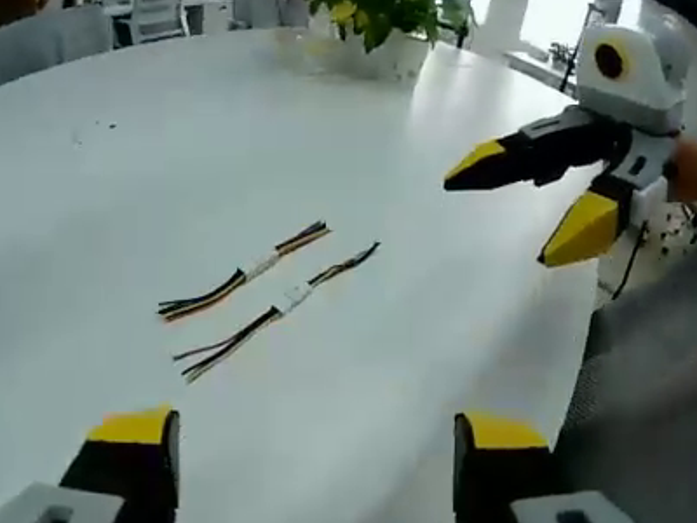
Tell me the distance from the camera to the surface at (171, 88). Give it in inches. Round it. Answer in JSON. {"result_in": 21}
Tell me the distance from the camera to the surface at (138, 353). Give it in inches. Round it. Answer in JSON. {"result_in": 8}
Tell me the distance from the camera to the surface at (58, 232). Give it in inches. Round it. Answer in JSON. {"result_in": 10}
Tell me the distance from the camera to the surface at (575, 220). Give it in inches. Round it. Answer in JSON. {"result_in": 6}
Tell me the distance from the camera to the surface at (561, 39). Give it in inches. Round it. Answer in JSON. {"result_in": 139}
Tell me the distance from the camera to the surface at (152, 311). Give it in inches. Round it. Answer in JSON. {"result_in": 9}
Kindly provide the distance between the surface at (152, 311) and the surface at (561, 39). Give it in inches. Round it. Answer in JSON. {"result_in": 208}
From where this photo was taken, how far away is the surface at (297, 173) (inches)? Round it. Answer in JSON. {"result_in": 15}
